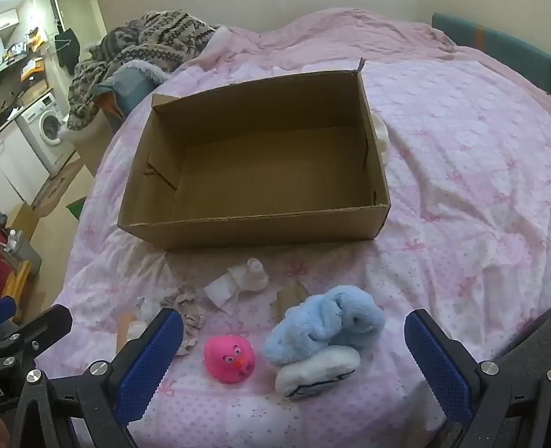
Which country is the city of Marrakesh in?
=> Morocco
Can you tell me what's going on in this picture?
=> A robot gripper is held over a bed with a pale cover, where an open brown box sits behind a handful of small items, including a bright pink one and a fuzzy blue one.
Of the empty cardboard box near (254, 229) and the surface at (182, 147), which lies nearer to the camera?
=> empty cardboard box near (254, 229)
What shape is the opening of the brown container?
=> Roughly rectangular
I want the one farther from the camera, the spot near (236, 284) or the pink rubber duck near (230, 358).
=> spot near (236, 284)
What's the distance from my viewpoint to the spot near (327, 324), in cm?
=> 16.6
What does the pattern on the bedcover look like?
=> It has a pale pink and white mottled pattern.
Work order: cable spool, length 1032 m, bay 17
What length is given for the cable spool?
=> 1032 m
